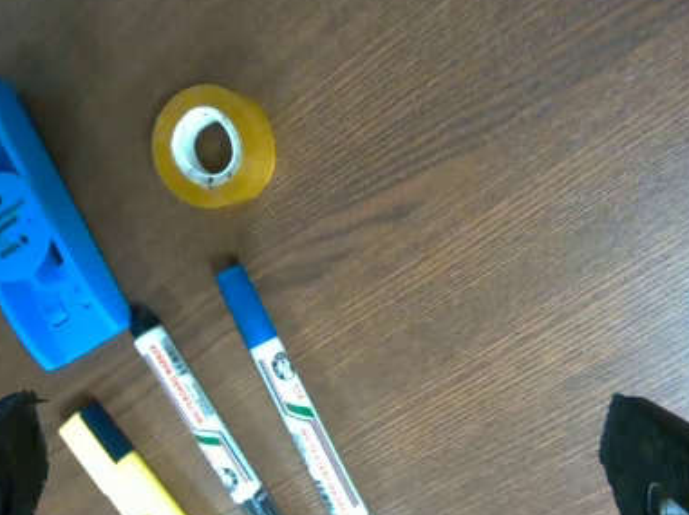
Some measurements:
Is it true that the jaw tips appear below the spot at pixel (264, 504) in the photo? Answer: Nope.
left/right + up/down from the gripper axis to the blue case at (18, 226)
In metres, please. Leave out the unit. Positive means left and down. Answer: [0.153, 0.056]
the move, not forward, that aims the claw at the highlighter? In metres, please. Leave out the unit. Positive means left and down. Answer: [0.103, 0.173]
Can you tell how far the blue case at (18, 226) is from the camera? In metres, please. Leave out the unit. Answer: 0.286
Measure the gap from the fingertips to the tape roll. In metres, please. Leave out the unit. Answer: 0.209
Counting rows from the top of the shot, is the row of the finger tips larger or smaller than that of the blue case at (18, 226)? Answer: Larger.
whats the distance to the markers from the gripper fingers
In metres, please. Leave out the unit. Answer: 0.182
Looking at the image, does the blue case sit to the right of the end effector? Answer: Nope.
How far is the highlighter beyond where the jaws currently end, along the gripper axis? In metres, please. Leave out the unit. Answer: 0.140
